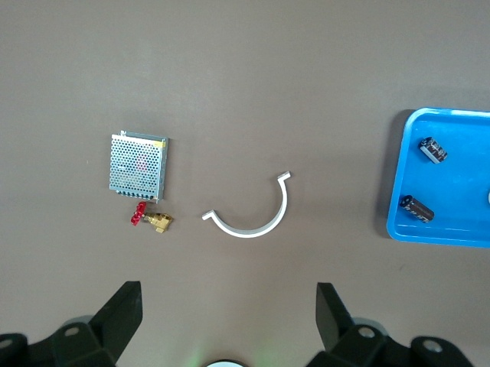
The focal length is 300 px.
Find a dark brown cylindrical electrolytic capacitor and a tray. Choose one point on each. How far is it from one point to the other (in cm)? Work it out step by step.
Dark brown cylindrical electrolytic capacitor: pixel (409, 202), depth ≈ 57.8 cm
Tray: pixel (453, 186), depth ≈ 59.7 cm
Difference across the image ≈ 10.6 cm
Depth difference = 59.7 − 57.8 = 1.9 cm
Total distance = √(difference across the image² + depth difference²) = √(10.6² + 1.9²) = 10.8 cm
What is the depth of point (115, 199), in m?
0.628
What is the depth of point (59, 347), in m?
0.096
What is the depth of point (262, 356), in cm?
70.0
